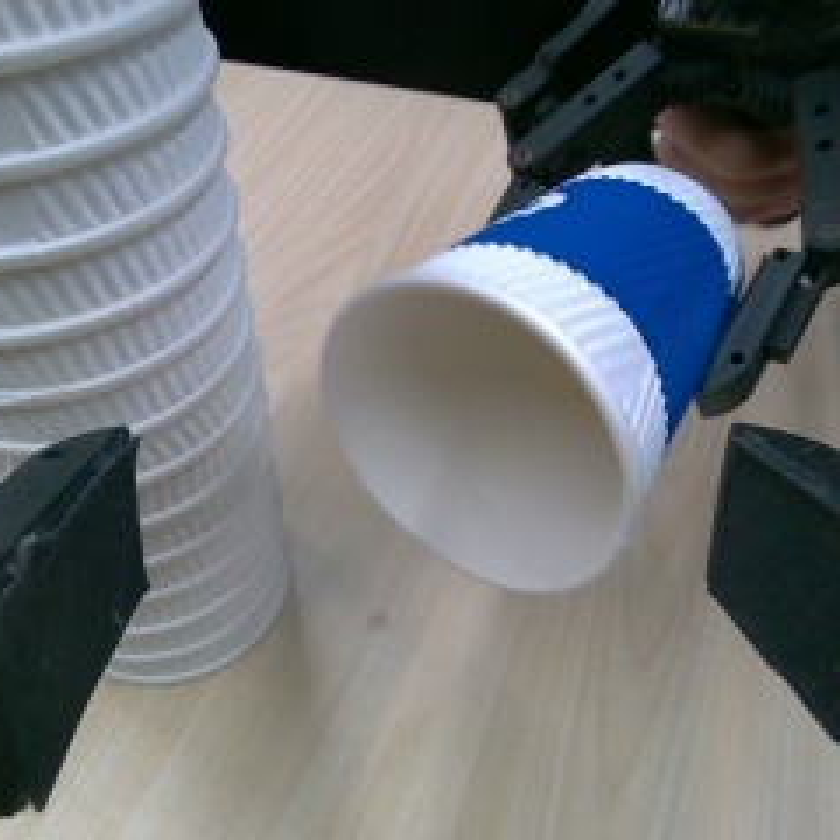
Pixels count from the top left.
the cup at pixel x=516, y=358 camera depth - 149 millimetres
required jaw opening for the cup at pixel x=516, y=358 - 63 millimetres
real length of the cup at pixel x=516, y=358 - 93 millimetres
